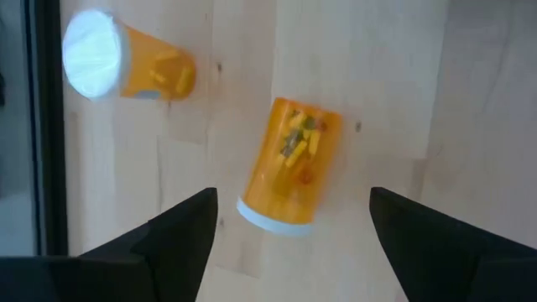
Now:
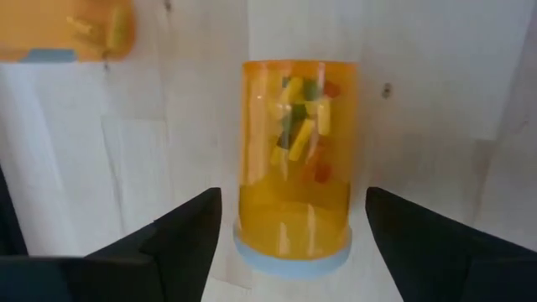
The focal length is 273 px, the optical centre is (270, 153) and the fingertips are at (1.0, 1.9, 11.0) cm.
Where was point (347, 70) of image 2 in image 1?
[334, 117]
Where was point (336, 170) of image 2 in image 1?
[317, 177]
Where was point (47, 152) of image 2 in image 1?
[108, 163]
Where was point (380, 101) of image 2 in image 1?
[354, 133]
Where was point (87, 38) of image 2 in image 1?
[161, 85]
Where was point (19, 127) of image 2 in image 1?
[91, 144]
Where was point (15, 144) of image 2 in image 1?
[83, 157]
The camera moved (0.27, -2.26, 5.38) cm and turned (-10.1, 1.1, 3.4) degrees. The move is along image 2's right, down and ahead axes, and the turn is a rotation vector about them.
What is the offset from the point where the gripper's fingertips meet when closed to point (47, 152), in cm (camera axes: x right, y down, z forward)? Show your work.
In image 1: (108, 163)
Lens distortion: small
Corrected for the turn = (108, 163) rotated by (10.1, -1.1, -3.4) degrees = (99, 124)
Parallax in x = 99 − 47 = 52 px
Pixels from centre = 99 − 270 = -171 px
Depth = (focal length × move right − pixels from centre × move ahead) / parallax = (273 × 0.27 − (-171) × 5.38) / 52 = (73.71 − (-919.98)) / 52 = 993.69 / 52 = 19.1 cm
Right of the camera ≈ -15.9 cm
Down from the camera ≈ -0.1 cm
From the fingertips = (right, down, depth) − fingertips = (-15.9, -0.1, 19.1) − (1.0, 1.9, 11.0) = (-16.9, -2.0, 8.1) cm
Would closing now pinch that exact spot? no
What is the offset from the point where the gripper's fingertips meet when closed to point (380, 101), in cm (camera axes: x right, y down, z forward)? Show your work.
In image 1: (354, 133)
Lens distortion: small
Corrected for the turn = (354, 133) rotated by (10.1, -1.1, -3.4) degrees = (348, 79)
Parallax in x = 348 − 380 = -32 px
Pixels from centre = 348 − 270 = 78 px
Depth = (focal length × move right − pixels from centre × move ahead) / parallax = (273 × 0.27 − 78 × 5.38) / (-32) = (73.71 − 419.64) / (-32) = -345.93 / (-32) = 10.8 cm
Right of the camera = (x − centre x) × depth / focal length = (380 − 270) × 10.8 / 273 = 4.4 cm
Down from the camera = (y − centre y) × depth / focal length = (101 − 153) × 10.8 / 273 = -2.1 cm
From the fingertips = (right, down, depth) − fingertips = (4.4, -2.1, 10.8) − (1.0, 1.9, 11.0) = (3.4, -4.0, -0.2) cm
Would closing now pinch that exact spot? no
